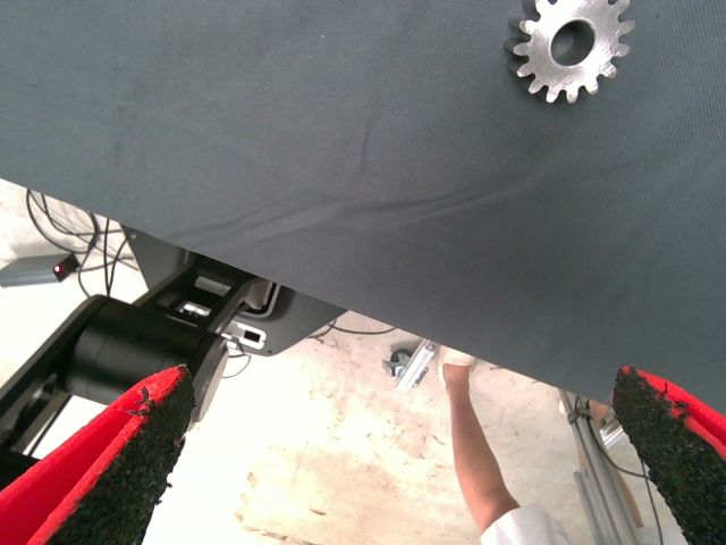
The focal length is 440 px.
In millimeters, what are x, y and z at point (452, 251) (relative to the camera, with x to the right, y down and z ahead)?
(45, -16, 235)

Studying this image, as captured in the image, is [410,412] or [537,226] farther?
[410,412]

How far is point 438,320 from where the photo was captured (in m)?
0.260

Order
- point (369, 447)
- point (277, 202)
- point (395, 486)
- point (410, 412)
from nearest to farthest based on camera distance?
point (277, 202), point (410, 412), point (369, 447), point (395, 486)

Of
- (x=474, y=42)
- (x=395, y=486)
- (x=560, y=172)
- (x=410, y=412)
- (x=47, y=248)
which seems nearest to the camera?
(x=474, y=42)

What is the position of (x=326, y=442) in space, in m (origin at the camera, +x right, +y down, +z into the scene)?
(-0.163, 0.633, 1.712)

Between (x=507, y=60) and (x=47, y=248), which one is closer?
(x=507, y=60)

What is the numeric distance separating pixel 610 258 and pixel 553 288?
0.033 meters

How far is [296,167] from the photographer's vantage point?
0.217m

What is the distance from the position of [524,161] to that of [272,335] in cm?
85.8

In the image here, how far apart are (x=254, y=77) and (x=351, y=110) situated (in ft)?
0.150

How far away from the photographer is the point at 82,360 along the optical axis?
0.474m

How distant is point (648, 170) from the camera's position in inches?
7.98

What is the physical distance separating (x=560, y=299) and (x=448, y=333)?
0.218ft

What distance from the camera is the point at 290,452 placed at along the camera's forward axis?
177.1 centimetres

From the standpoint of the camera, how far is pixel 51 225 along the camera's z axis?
1.197 metres

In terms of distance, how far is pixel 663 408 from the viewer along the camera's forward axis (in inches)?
3.17

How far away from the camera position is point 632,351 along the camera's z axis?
259 mm

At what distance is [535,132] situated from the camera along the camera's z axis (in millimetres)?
198

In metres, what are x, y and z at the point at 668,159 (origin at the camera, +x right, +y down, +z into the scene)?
(0.139, -0.056, 0.199)

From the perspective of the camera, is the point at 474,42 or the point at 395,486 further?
the point at 395,486

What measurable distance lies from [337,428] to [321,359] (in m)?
0.353

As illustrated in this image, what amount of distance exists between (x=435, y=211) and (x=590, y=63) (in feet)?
0.299
